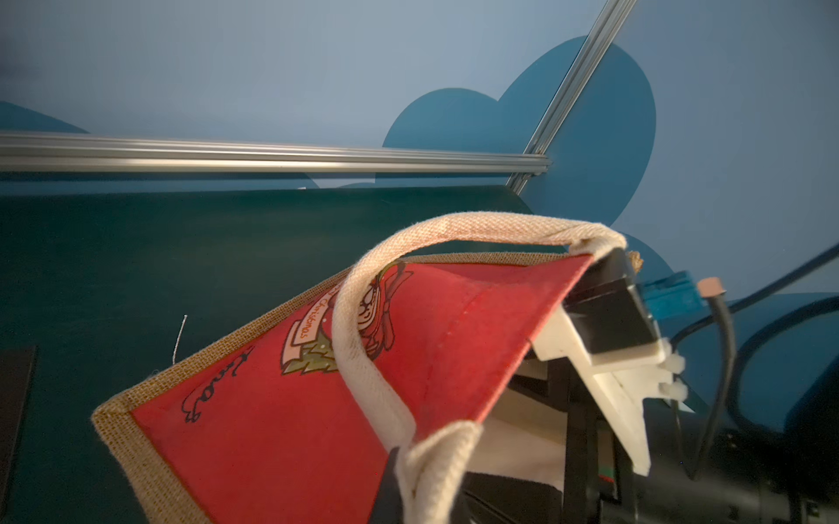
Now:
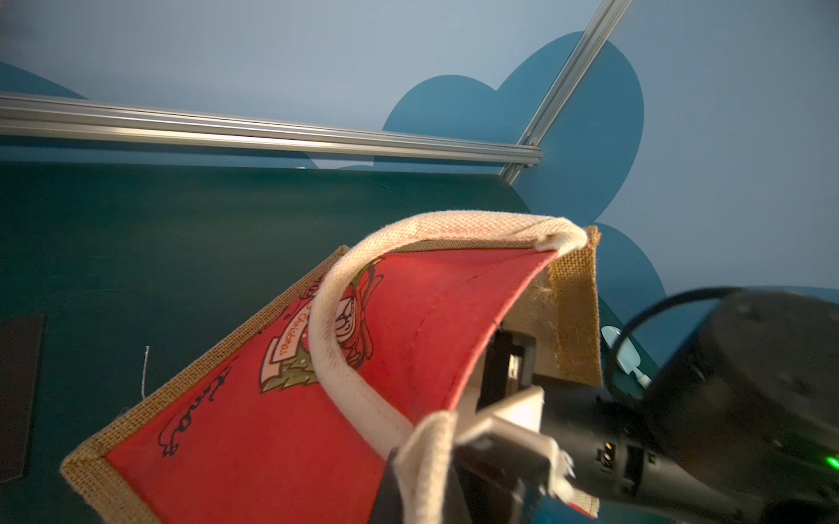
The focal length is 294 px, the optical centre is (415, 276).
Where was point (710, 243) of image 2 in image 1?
[737, 249]
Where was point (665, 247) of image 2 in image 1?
[687, 254]
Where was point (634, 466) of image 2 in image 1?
moved
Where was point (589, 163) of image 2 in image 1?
[599, 169]
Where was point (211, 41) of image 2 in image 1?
[208, 70]
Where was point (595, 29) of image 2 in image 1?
[598, 32]
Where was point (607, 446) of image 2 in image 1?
moved
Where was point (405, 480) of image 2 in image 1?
on the gripper
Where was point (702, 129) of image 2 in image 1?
[721, 127]
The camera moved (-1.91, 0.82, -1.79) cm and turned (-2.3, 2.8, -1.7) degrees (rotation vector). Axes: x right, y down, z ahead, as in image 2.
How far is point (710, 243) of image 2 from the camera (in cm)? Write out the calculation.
Same point in image 1: (737, 249)
Lens distortion: small
Without the rotation = (737, 249) rotated by (2.3, -2.8, 1.7) degrees = (709, 248)
Disparity in y = 248 - 243 = 5 px, too small to triangulate
Estimated depth ≈ 54.2 cm
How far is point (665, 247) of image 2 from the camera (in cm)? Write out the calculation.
Same point in image 1: (687, 254)
Lens distortion: small
Without the rotation = (687, 254) rotated by (2.3, -2.8, 1.7) degrees = (663, 251)
Disparity in y = 251 - 247 = 4 px, too small to triangulate
Estimated depth ≈ 59.6 cm
